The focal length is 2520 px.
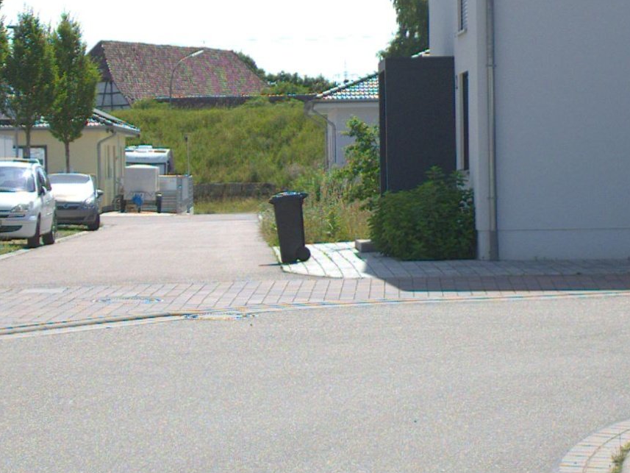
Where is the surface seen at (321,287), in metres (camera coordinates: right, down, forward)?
(0.08, 0.57, 28.31)

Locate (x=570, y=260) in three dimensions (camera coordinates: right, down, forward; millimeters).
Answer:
(3333, 301, 32883)

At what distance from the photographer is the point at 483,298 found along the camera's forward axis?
27.0 meters

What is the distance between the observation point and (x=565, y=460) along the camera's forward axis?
1359 centimetres

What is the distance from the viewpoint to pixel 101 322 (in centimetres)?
2385

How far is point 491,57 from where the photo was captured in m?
34.2

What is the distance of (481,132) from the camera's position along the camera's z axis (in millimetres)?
35988

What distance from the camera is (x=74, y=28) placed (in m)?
76.4

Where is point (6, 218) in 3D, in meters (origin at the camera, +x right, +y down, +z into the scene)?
(-6.10, -0.36, 49.71)

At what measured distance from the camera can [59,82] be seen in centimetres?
6235

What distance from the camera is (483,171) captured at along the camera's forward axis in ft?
111

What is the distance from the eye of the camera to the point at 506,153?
32931mm
